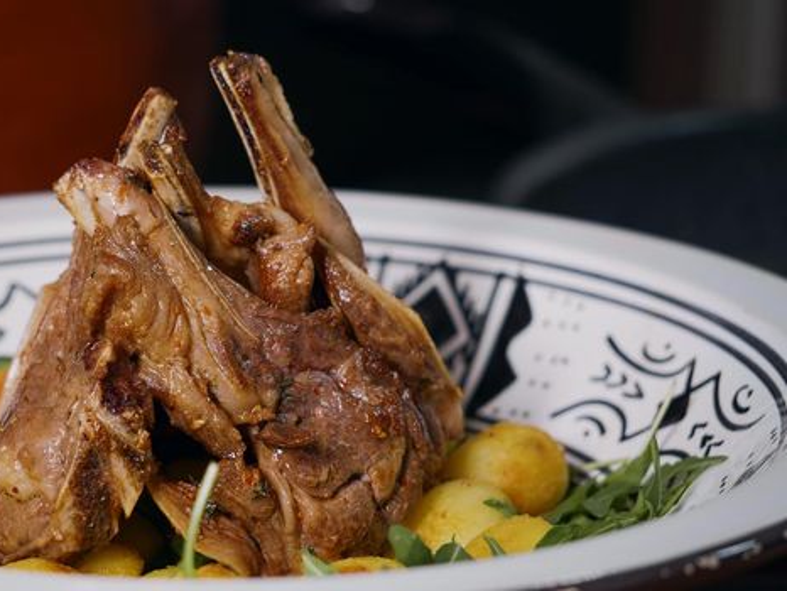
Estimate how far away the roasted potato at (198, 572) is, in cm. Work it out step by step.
Edges: (143, 575), (239, 575)
Actual size ≈ 2.7 cm
Size in the image = 239 - 143 = 96 px
Focal length ≈ 2400 px
Depth = focal length × actual size / size in the image = 2400 × 2.7 / 96 = 67.5 cm
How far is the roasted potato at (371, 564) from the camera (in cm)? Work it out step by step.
Edges: (330, 566), (401, 563)
Actual size ≈ 2.0 cm
Size in the image = √((401 - 330)² + (566 - 563)²) = 71 px
Depth = focal length × actual size / size in the image = 2400 × 2.0 / 71 = 67.6 cm
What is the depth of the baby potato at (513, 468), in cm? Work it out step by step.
Edges: (462, 442), (567, 490)
Actual size ≈ 3.7 cm
Size in the image = √((567 - 462)² + (490 - 442)²) = 115 px
Depth = focal length × actual size / size in the image = 2400 × 3.7 / 115 = 77.2 cm
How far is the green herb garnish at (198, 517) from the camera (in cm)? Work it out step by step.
Edges: (211, 461), (184, 577)
Actual size ≈ 3.2 cm
Size in the image = √((211 - 184)² + (577 - 461)²) = 119 px
Depth = focal length × actual size / size in the image = 2400 × 3.2 / 119 = 64.5 cm
